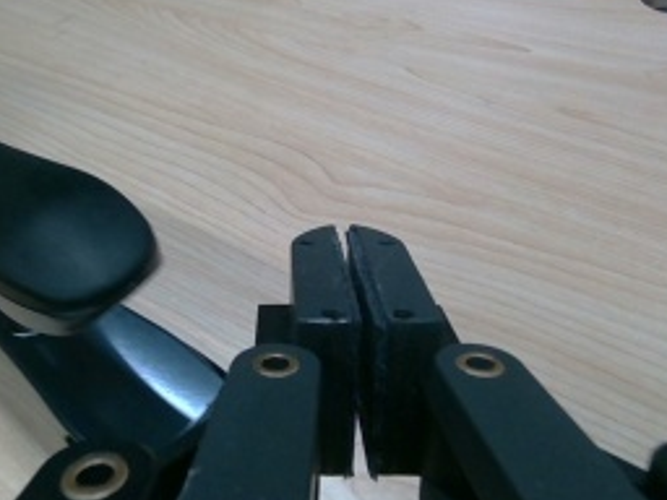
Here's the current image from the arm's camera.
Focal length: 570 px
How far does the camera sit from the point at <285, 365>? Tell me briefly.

It's roughly 6.5 centimetres from the lens.

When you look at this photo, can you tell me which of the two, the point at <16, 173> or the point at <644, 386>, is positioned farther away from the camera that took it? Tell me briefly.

The point at <644, 386>, it's more distant.

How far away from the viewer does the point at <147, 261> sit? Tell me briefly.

The depth is 11.4 centimetres.

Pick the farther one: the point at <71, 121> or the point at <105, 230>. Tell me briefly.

Probably the point at <71, 121>.

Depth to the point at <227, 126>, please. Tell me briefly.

31.5 centimetres, roughly.

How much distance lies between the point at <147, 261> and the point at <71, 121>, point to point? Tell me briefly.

roughly 26.2 centimetres

